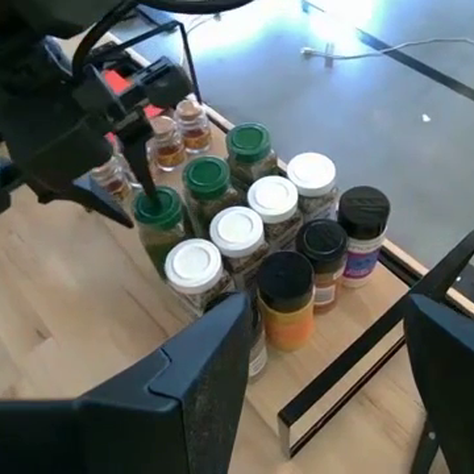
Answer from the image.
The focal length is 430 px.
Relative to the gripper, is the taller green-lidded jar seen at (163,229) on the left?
yes
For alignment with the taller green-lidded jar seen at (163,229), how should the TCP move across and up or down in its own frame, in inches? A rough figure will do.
left: 5, down: 3
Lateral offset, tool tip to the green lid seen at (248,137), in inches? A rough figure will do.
left: 2
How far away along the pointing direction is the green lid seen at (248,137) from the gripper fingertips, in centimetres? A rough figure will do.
33
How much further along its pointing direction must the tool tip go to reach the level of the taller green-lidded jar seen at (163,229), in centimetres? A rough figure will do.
26
